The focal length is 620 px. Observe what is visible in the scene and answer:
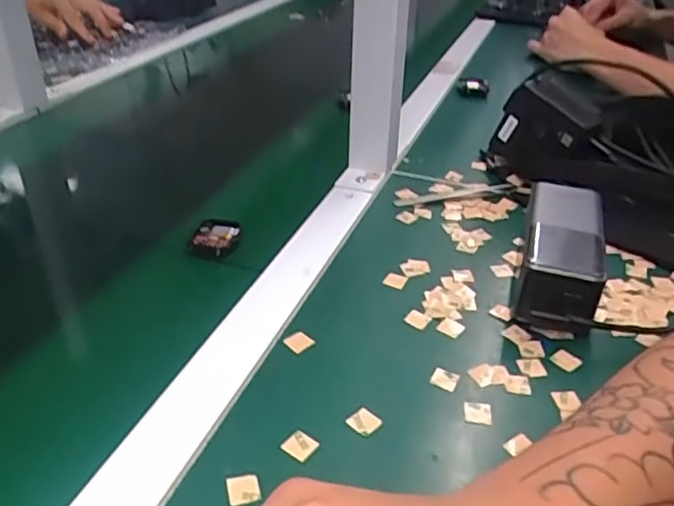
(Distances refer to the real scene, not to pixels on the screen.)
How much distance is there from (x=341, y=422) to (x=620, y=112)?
1.415ft

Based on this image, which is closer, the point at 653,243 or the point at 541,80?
the point at 653,243

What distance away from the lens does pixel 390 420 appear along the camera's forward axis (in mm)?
359

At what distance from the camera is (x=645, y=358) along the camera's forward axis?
30.3cm

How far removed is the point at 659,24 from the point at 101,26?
92.4 centimetres

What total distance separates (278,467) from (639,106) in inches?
18.75

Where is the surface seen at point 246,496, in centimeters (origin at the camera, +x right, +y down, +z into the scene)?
(-4.5, 12.1, 31.1)

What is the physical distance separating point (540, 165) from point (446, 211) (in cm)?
11.4

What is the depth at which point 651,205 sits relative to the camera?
543 millimetres

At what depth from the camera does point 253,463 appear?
0.326m

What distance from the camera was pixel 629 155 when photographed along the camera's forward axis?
1.865ft

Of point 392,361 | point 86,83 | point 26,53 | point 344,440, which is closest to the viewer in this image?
point 344,440

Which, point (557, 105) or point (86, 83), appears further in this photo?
point (86, 83)

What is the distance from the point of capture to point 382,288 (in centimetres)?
46.2

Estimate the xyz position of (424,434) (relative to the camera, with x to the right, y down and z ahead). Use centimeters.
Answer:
(4.9, 10.2, 35.0)

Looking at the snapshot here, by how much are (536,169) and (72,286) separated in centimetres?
68.5

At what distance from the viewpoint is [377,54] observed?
583mm

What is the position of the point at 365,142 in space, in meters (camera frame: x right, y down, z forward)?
(0.032, -0.123, 0.691)

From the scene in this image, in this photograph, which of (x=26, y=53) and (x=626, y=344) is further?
(x=26, y=53)

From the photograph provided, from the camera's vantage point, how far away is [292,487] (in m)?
0.207

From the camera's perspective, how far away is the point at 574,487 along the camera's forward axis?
0.228 metres

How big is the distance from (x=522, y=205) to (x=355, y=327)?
0.235m

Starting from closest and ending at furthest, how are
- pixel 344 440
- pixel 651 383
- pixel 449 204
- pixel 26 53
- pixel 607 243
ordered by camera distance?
pixel 651 383
pixel 344 440
pixel 607 243
pixel 449 204
pixel 26 53
